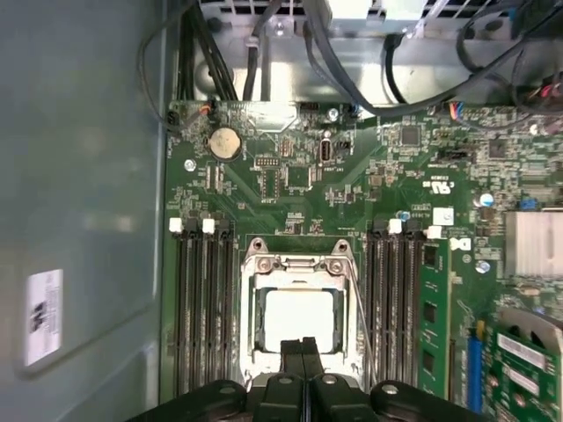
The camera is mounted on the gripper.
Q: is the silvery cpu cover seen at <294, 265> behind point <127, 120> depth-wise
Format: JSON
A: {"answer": true}
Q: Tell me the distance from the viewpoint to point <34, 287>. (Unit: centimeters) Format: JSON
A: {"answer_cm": 11.5}
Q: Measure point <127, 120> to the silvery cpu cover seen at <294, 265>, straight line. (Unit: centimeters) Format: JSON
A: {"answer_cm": 12.7}
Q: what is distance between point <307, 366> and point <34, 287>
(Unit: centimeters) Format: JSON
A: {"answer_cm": 9.8}
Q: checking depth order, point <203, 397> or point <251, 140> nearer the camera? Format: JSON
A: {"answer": "point <203, 397>"}
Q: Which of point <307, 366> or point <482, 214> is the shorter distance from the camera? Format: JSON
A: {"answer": "point <307, 366>"}
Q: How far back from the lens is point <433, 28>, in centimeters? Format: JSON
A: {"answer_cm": 24.7}
